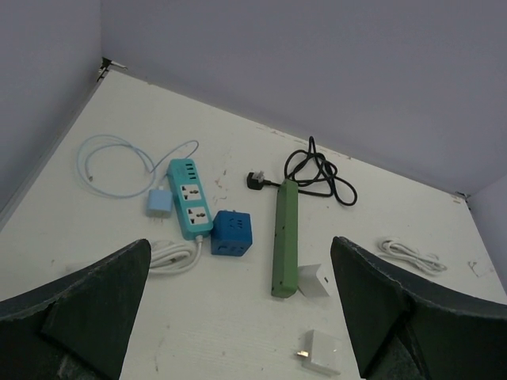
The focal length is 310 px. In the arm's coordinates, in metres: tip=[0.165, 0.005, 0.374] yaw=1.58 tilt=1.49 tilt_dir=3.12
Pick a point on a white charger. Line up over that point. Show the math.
White charger: at (321, 355)
Going straight down, the gripper lands at: (155, 358)
Error right in the image ≈ 0.251 m
Error up in the image ≈ 0.013 m
Image right, in the arm's axes = (cos(yaw), sin(yaw)) = (cos(1.58), sin(1.58)) = (-0.009, 1.000)
Image up, in the arm's axes = (-sin(yaw), cos(yaw)) = (-1.000, -0.009)
Move = error right · image right + error up · image up = 0.251 · (-0.009, 1.000) + 0.013 · (-1.000, -0.009) = (-0.015, 0.251) m
Target = tip + move = (0.165, 0.005) + (-0.015, 0.251) = (0.150, 0.256) m
Distance to move = √((-0.015)² + 0.251²) = 0.251 m
Already lined up (within 0.02 m)? 0.251 ≥ 0.02, so no
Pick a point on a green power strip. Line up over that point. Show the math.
Green power strip: at (283, 283)
Going straight down, the gripper lands at: (155, 358)
Error right in the image ≈ 0.184 m
Error up in the image ≈ 0.117 m
Image right, in the arm's axes = (cos(yaw), sin(yaw)) = (cos(1.58), sin(1.58)) = (-0.009, 1.000)
Image up, in the arm's axes = (-sin(yaw), cos(yaw)) = (-1.000, -0.009)
Move = error right · image right + error up · image up = 0.184 · (-0.009, 1.000) + 0.117 · (-1.000, -0.009) = (-0.119, 0.183) m
Target = tip + move = (0.165, 0.005) + (-0.119, 0.183) = (0.046, 0.188) m
Distance to move = √((-0.119)² + 0.183²) = 0.218 m
Already lined up (within 0.02 m)? 0.218 ≥ 0.02, so no
